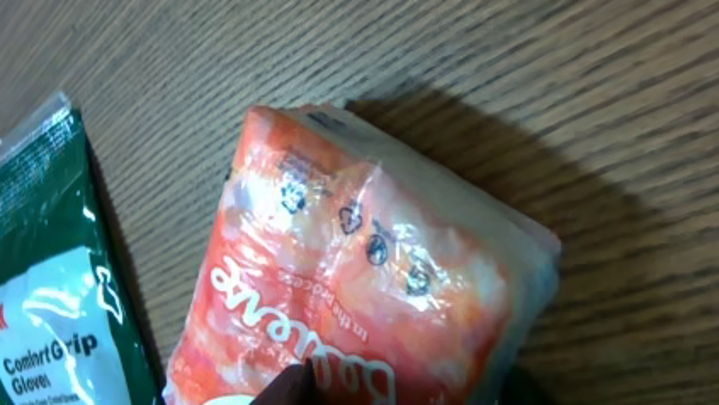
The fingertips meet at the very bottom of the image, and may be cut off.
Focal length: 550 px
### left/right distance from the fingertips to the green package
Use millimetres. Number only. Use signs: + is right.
-109

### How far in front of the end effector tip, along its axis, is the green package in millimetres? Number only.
54

